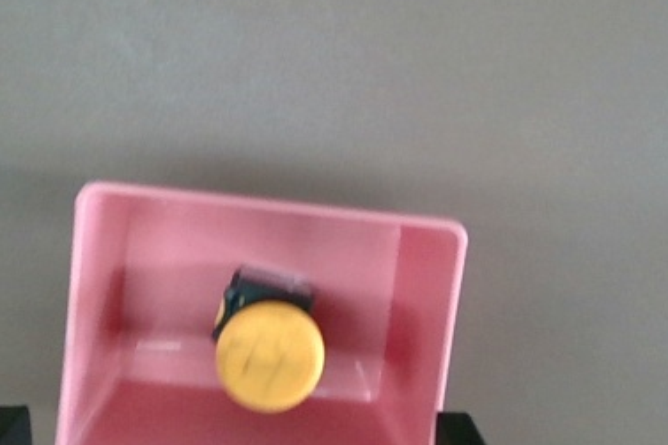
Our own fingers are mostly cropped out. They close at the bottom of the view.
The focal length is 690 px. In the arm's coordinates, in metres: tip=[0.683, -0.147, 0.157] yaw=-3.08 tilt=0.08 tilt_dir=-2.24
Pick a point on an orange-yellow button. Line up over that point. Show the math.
Orange-yellow button: pixel (268, 357)
Spot straight below the gripper: (240, 333)
Gap right in the image: about 0.009 m
Gap up in the image: about -0.009 m
Image right, in the arm's axes = (cos(yaw), sin(yaw)) = (cos(-3.08), sin(-3.08)) = (-0.998, -0.062)
Image up, in the arm's axes = (-sin(yaw), cos(yaw)) = (0.062, -0.998)
Move = gap right * image right + gap up * image up = 0.009 * (-0.998, -0.062) + (-0.009) * (0.062, -0.998) = (-0.010, 0.008) m
Goal = tip + move = (0.683, -0.147) + (-0.010, 0.008) = (0.673, -0.139) m
Distance to move = sqrt((-0.010)^2 + 0.008^2) = 0.013 m
Already lined up (within 0.02 m)? 0.013 < 0.02, so yes
